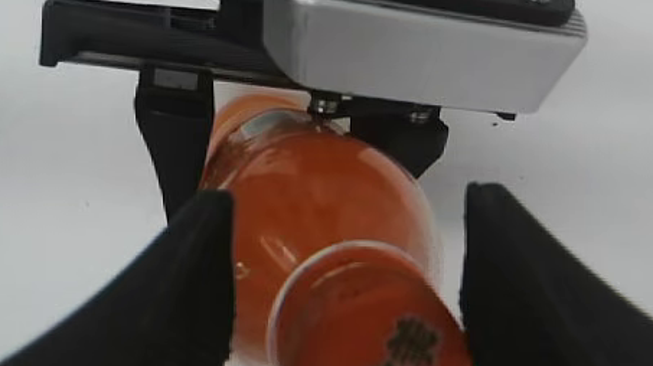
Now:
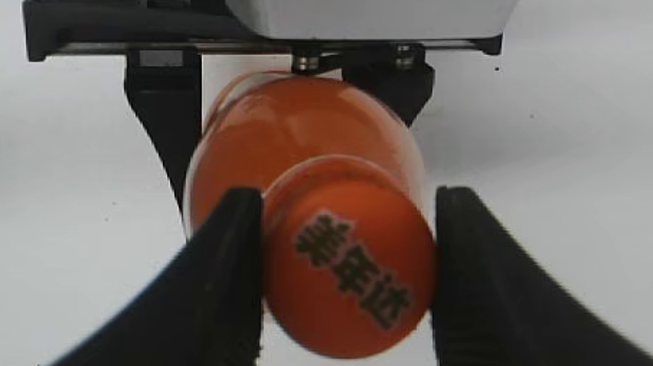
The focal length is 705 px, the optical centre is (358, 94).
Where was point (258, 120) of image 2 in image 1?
[280, 173]
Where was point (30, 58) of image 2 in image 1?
[42, 62]
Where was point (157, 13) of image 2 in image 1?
[182, 35]
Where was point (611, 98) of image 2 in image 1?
[609, 171]
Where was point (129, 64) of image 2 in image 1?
[141, 81]
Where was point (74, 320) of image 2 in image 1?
[34, 327]
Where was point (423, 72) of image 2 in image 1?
[436, 129]
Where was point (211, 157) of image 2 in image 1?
hidden
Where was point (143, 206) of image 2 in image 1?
[124, 219]
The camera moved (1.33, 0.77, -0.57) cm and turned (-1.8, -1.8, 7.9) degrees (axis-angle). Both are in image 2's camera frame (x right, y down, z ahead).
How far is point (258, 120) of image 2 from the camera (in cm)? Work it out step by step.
In image 1: (280, 173)
Lens distortion: small
Without the rotation = (280, 173) rotated by (1.8, 1.8, -7.9) degrees = (312, 159)
Parallax in x = 312 - 258 = 54 px
Pixels from centre = 312 - 358 = -46 px
Depth = (focal length · move right - pixels from centre · move ahead) / parallax = (705 · 1.33 - (-46) · (-0.57)) / 54 = (937.65 - 26.22) / 54 = 911.43 / 54 = 16.9 cm
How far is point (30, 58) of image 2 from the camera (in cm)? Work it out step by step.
In image 1: (42, 62)
Lens distortion: small
Without the rotation = (42, 62) rotated by (1.8, 1.8, -7.9) degrees = (65, 82)
Parallax in x = 65 - 30 = 35 px
Pixels from centre = 65 - 358 = -293 px
Depth = (focal length · move right - pixels from centre · move ahead) / parallax = (705 · 1.33 - (-293) · (-0.57)) / 35 = (937.65 - 167.01) / 35 = 770.64 / 35 = 22.0 cm
